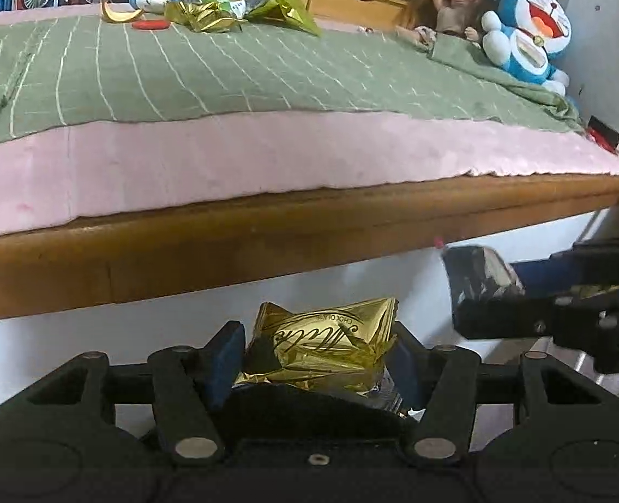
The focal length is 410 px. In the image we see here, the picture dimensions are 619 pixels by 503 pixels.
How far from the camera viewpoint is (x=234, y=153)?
209mm

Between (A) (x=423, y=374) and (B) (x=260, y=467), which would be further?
(A) (x=423, y=374)

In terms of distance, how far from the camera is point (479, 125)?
36.6 cm

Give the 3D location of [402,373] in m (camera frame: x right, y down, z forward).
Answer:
(0.026, 0.035, 0.111)

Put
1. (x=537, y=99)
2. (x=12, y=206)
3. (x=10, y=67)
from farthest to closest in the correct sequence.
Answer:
(x=537, y=99) → (x=10, y=67) → (x=12, y=206)

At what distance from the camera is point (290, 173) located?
0.682 ft

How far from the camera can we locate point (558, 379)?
78mm

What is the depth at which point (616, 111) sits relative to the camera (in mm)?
605

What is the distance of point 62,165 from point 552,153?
0.45 meters

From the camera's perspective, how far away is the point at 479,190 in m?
0.27

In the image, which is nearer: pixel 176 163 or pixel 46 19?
pixel 176 163

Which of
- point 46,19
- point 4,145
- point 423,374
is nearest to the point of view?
point 423,374

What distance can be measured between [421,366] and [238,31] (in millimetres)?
463

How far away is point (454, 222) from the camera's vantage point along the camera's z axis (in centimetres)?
29.2

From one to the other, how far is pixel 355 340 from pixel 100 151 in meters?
0.15

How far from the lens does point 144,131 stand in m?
0.20

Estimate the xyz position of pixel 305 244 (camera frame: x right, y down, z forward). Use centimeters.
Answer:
(-0.2, -0.4, 22.4)

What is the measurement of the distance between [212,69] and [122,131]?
0.14 meters

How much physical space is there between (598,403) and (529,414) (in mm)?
16

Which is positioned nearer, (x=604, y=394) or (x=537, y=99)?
(x=604, y=394)

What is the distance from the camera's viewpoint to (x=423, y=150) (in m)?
0.27

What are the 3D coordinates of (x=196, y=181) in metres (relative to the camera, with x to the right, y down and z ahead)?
(-0.052, -0.032, 0.182)

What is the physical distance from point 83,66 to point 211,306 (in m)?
0.21
